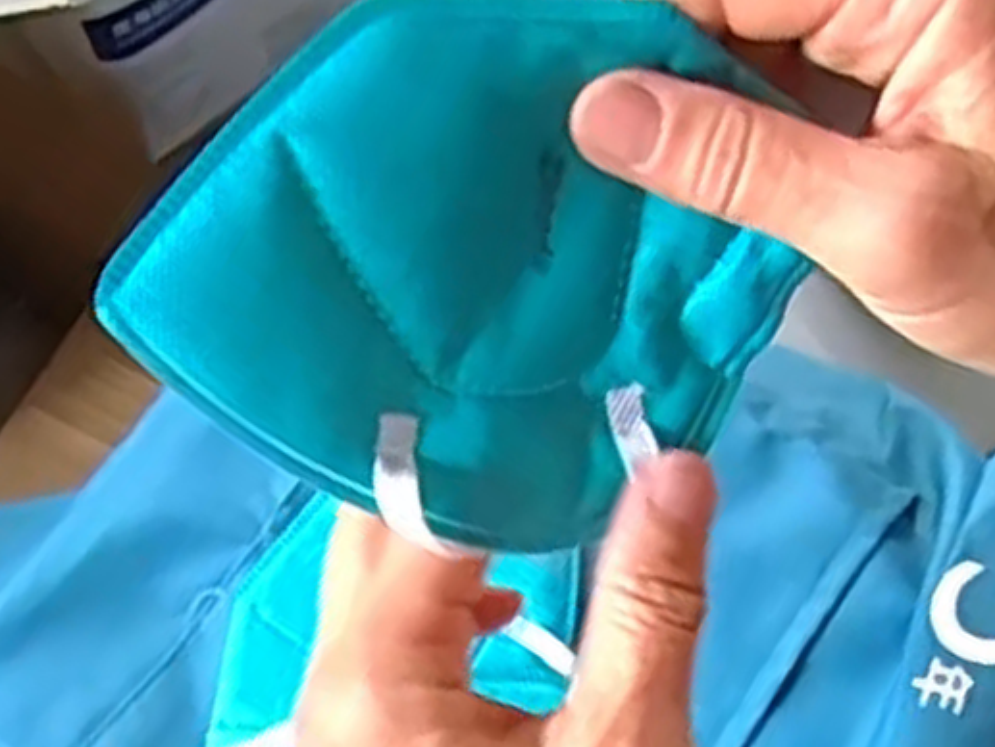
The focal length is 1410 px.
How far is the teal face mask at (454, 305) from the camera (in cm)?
26.0
